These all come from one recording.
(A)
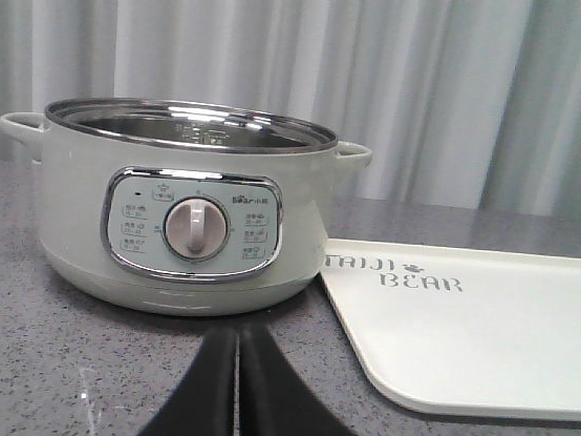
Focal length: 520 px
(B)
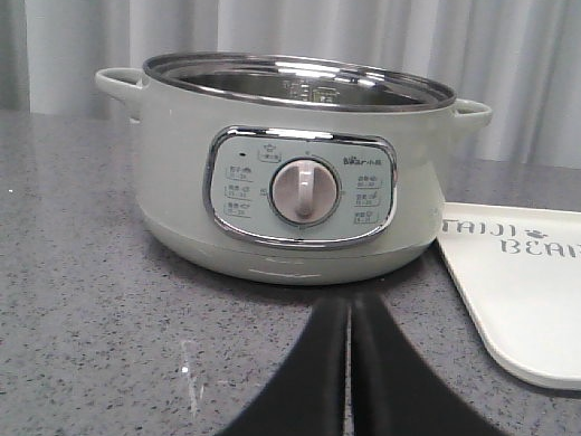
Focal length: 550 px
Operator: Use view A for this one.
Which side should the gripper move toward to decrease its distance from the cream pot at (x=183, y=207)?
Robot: left
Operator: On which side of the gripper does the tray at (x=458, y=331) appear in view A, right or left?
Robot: right
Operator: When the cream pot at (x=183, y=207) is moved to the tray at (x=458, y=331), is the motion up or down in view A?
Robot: down
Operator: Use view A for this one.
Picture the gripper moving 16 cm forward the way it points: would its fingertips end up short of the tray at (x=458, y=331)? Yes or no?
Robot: Yes.
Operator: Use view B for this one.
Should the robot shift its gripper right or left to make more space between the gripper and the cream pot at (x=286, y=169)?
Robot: right
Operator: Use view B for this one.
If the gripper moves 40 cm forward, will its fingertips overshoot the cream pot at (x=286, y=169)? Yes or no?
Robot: Yes.
